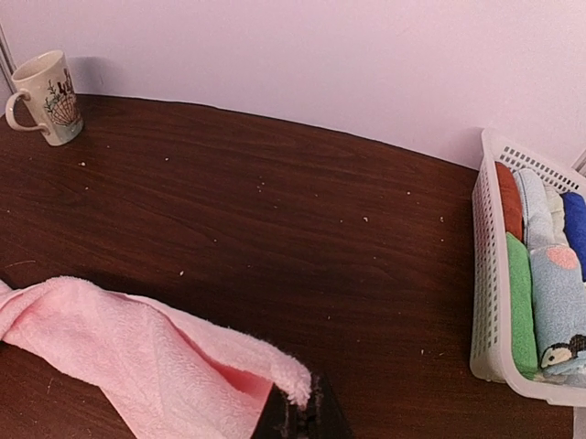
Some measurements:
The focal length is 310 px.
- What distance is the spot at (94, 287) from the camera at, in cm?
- 25.2 cm
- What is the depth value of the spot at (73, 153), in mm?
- 394 mm
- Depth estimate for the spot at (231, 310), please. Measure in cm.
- 29.3 cm
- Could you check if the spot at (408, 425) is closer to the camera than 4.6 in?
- No
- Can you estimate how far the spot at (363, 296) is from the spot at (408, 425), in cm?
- 14.4 cm
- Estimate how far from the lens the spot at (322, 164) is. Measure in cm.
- 42.6 cm
